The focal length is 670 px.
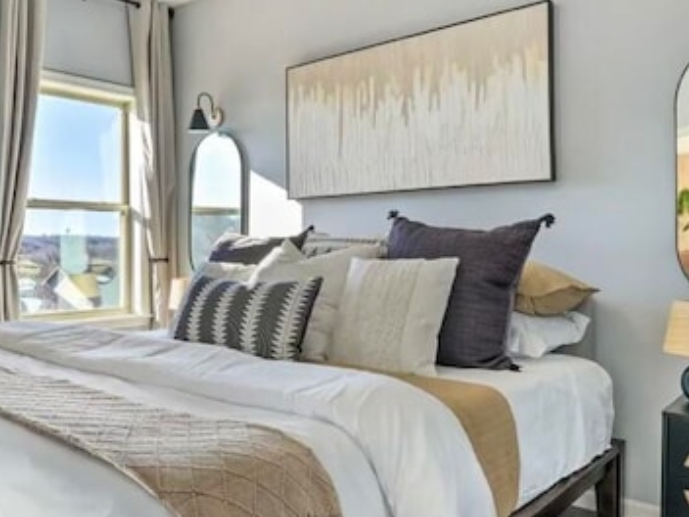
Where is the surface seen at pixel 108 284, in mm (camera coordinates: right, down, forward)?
(-1593, 177, 4377)

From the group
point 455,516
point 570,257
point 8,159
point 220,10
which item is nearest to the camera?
point 455,516

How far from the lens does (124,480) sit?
113cm

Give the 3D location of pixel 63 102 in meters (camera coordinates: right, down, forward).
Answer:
(-1.81, -1.00, 4.15)

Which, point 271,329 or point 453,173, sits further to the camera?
point 453,173

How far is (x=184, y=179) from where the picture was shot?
14.7 ft

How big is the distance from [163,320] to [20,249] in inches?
39.7

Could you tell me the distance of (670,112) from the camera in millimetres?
2646

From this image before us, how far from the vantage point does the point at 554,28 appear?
290 cm

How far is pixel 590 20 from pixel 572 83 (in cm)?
25

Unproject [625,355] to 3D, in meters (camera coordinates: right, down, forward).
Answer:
(1.10, 0.38, 2.75)

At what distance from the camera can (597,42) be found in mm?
2811

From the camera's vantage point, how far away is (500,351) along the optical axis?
2.34m

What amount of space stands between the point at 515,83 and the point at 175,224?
2509 mm

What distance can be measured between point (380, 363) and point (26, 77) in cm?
282

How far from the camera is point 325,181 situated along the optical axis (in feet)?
12.0

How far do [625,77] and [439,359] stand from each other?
1.38 meters

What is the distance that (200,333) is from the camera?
93.1 inches

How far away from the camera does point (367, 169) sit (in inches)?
136

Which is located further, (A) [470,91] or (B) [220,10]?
(B) [220,10]

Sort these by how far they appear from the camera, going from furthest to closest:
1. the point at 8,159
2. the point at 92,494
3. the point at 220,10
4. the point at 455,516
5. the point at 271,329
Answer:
the point at 220,10
the point at 8,159
the point at 271,329
the point at 455,516
the point at 92,494

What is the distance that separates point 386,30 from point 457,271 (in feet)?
5.28

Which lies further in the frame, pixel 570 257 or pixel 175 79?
pixel 175 79
